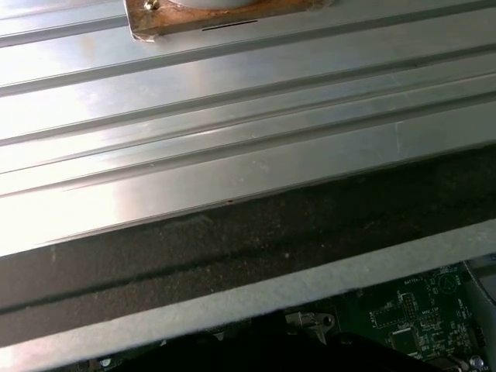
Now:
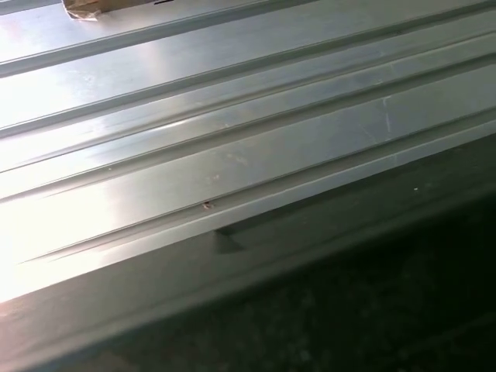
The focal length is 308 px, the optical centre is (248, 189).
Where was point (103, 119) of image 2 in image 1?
[150, 123]
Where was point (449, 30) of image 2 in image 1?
[463, 67]
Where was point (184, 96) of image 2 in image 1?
[221, 108]
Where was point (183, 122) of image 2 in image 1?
[217, 131]
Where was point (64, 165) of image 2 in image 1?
[115, 158]
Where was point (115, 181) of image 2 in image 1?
[155, 176]
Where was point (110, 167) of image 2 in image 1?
[152, 163]
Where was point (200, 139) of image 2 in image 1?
[230, 146]
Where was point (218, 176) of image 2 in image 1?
[242, 179]
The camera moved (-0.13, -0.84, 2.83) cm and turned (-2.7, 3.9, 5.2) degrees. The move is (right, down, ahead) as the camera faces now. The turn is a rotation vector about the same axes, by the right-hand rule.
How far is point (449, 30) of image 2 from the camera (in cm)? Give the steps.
Match in image 1: (463, 67)
Lens distortion: small
Without the rotation = (463, 67) rotated by (2.7, -3.9, -5.2) degrees = (425, 38)
Disparity in x = 425 - 449 = -24 px
Pixels from centre = 425 - 248 = 177 px
Depth = (focal length × move right - pixels from centre × move ahead) / disparity = (308 × (-0.13) - 177 × 2.83) / (-24) = (-40.04 - 500.91) / (-24) = -540.95 / (-24) = 22.5 cm
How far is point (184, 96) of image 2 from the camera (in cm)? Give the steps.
Match in image 1: (221, 108)
Lens distortion: small
Without the rotation = (221, 108) rotated by (2.7, -3.9, -5.2) degrees = (191, 95)
Disparity in x = 191 - 184 = 7 px, too small to triangulate
Depth ≈ 19.9 cm
